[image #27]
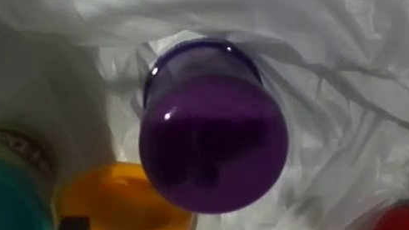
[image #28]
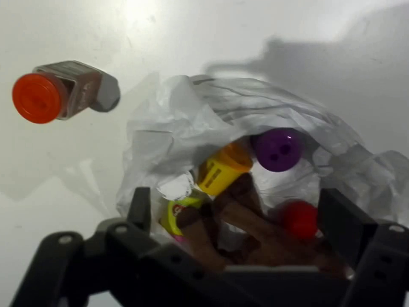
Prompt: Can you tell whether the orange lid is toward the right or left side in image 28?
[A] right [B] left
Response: B

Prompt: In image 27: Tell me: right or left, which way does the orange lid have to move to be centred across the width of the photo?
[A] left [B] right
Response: B

